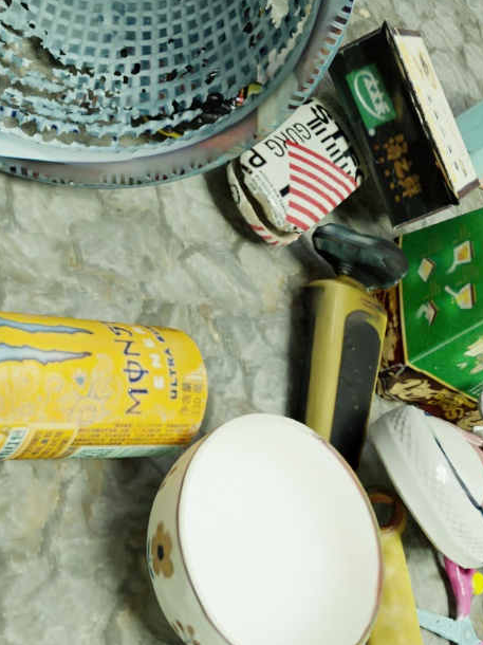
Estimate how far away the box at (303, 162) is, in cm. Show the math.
Edge pixels: (242, 218), (348, 133)
True span ~ 8.3 cm
Apparent span = sqrt((348 - 242)**2 + (218 - 133)**2) = 136 px
Focal length ~ 970 px
Depth = focal length * true span / apparent span = 970 * 8.3 / 136 = 59.2 cm
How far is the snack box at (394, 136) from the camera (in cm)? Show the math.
Edge pixels: (365, 35), (437, 213)
True span ~ 12.0 cm
Apparent span = sqrt((437 - 365)**2 + (213 - 35)**2) = 192 px
Depth = focal length * true span / apparent span = 970 * 12.0 / 192 = 60.6 cm
